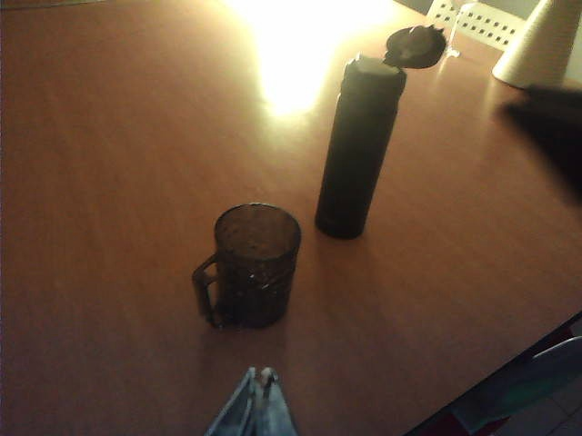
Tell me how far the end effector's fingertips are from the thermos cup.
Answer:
37.9 cm, roughly.
